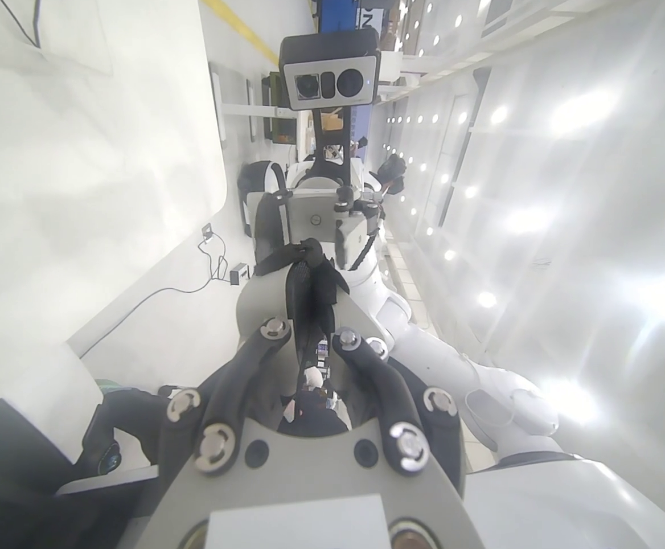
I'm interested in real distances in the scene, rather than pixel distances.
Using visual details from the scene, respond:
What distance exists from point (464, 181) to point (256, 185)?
4.849m

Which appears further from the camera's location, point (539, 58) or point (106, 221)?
point (539, 58)

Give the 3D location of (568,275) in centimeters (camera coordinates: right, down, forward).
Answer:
(317.5, 1.6, 362.6)

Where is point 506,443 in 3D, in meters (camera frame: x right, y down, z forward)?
(0.286, 0.280, 0.440)

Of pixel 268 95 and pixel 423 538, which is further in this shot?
pixel 268 95

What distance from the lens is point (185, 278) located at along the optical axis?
4.759 feet

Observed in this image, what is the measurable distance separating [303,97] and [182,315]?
1.581 metres

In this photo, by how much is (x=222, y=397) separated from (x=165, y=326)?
153.4cm

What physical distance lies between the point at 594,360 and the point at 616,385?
30.2 centimetres

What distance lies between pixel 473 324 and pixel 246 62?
5.298 metres

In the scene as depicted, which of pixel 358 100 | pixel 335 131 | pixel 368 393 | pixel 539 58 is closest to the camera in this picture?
pixel 368 393

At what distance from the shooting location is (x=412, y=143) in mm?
6603

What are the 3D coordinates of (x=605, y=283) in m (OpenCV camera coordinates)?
(3.281, 0.111, 3.263)

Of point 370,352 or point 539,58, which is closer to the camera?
point 370,352

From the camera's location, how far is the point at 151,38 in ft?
0.910

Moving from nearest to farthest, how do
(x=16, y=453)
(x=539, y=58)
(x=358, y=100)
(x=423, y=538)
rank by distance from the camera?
(x=423, y=538) → (x=358, y=100) → (x=16, y=453) → (x=539, y=58)

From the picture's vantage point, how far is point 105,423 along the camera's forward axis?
0.593 m

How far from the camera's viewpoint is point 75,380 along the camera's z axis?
51.2cm

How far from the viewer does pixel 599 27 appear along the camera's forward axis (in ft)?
11.147

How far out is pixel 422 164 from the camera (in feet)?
21.090

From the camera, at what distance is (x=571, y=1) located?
333.4cm

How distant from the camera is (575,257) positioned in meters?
3.565

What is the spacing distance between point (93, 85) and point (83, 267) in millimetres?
166
